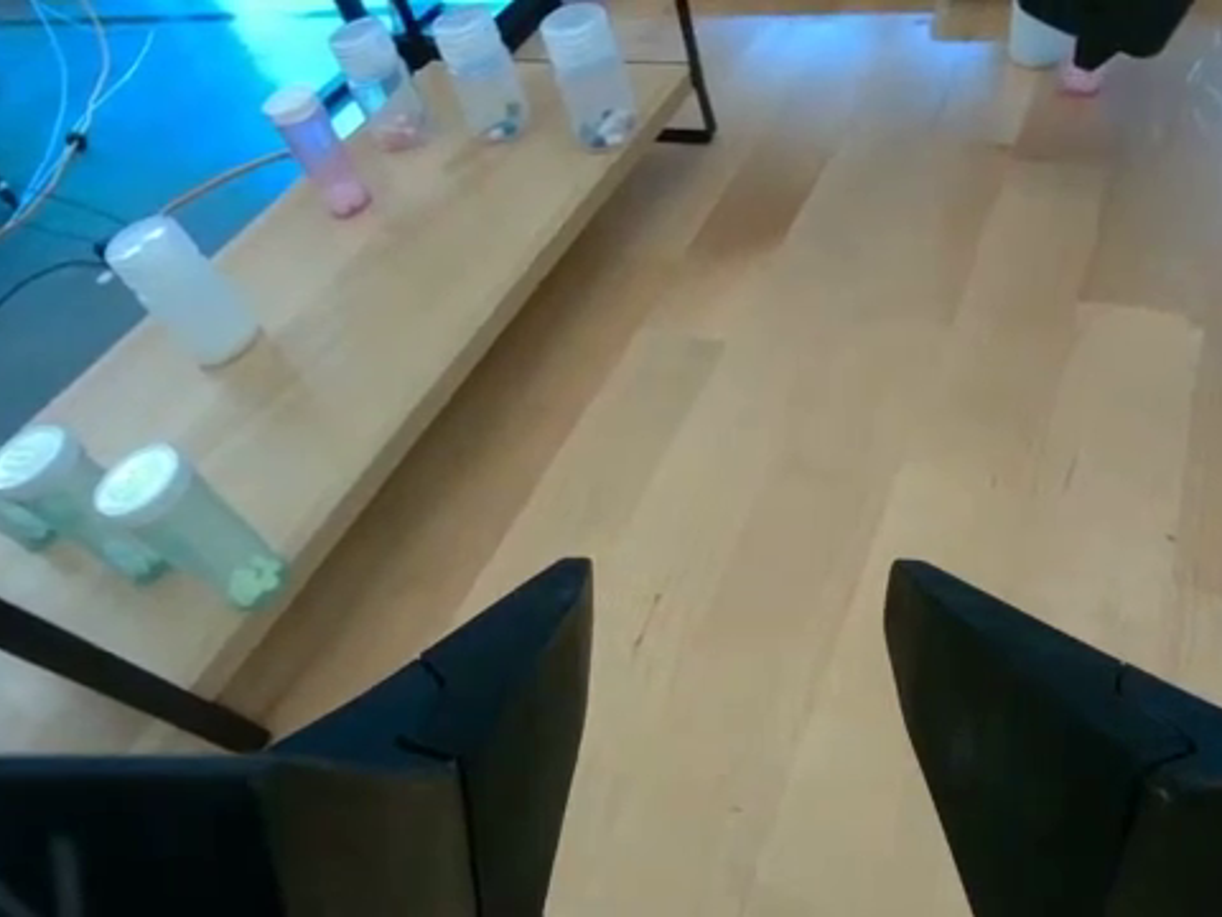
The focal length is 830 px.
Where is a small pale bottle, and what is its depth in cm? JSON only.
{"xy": [156, 497], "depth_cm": 24.0}
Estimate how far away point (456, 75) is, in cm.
42.5
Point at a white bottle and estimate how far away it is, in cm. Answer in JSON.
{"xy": [161, 266], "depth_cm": 34.9}
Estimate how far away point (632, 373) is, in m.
0.382
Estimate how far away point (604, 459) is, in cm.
35.3
